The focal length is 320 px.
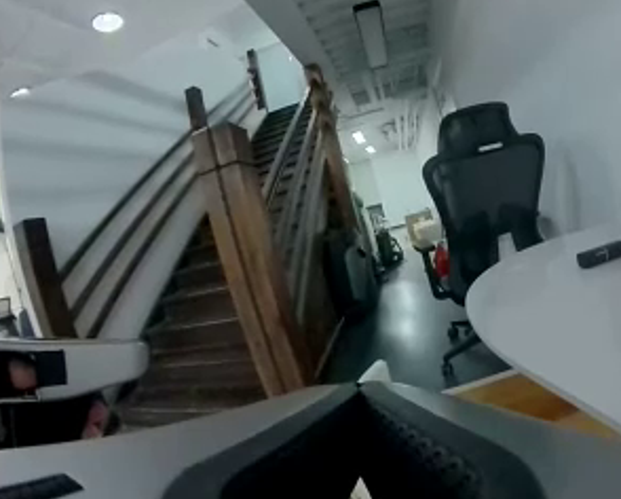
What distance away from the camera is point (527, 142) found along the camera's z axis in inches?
39.51

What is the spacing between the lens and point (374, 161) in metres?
4.558

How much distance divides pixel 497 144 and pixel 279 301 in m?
0.984

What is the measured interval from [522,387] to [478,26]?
196.5cm

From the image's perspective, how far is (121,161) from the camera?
2325 mm

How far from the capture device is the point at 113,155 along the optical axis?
7.391 feet

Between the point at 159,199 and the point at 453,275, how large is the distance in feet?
7.865

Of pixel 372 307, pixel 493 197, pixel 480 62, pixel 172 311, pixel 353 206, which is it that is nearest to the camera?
pixel 493 197

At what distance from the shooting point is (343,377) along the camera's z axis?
166.2 cm

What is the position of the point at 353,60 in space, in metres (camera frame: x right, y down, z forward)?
(0.452, -2.235, 3.362)

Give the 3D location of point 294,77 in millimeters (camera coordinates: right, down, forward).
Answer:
(-329, -2781, 4785)

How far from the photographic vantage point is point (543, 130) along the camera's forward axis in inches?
43.28

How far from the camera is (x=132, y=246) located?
2.256m

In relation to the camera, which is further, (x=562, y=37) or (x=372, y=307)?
(x=372, y=307)

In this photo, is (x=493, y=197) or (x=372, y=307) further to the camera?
(x=372, y=307)

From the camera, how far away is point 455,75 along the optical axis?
2.316 metres

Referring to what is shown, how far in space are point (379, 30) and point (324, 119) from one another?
3.204 feet

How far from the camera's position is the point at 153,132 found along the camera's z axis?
271.4 cm

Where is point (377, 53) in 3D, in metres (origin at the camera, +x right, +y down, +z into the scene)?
(0.580, -1.854, 2.642)

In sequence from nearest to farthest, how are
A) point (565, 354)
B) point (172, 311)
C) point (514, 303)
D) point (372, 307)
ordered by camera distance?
point (565, 354) < point (514, 303) < point (172, 311) < point (372, 307)

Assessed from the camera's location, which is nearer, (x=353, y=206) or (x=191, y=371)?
(x=191, y=371)

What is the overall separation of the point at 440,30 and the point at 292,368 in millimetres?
2899

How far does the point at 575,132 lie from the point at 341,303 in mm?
1807
